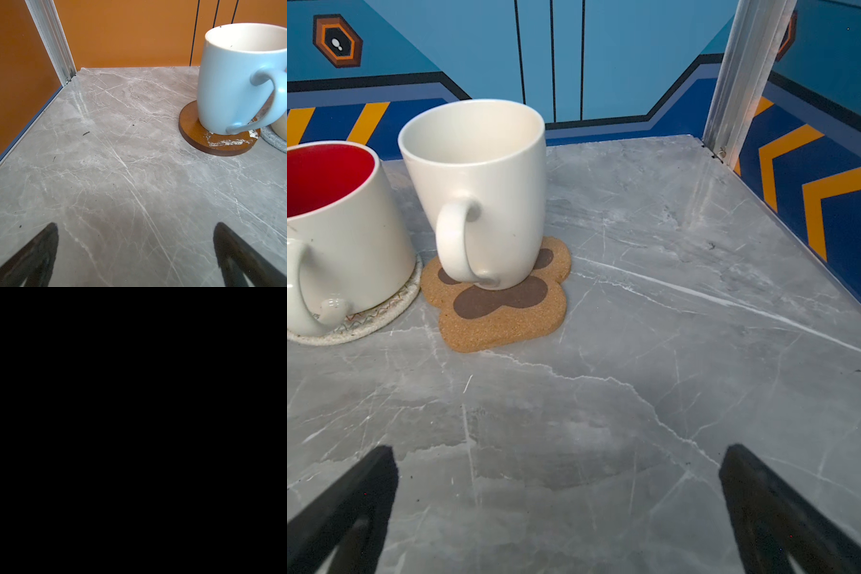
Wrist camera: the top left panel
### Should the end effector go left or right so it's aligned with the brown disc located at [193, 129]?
Right.

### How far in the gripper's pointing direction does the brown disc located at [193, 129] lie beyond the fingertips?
5.9 inches.

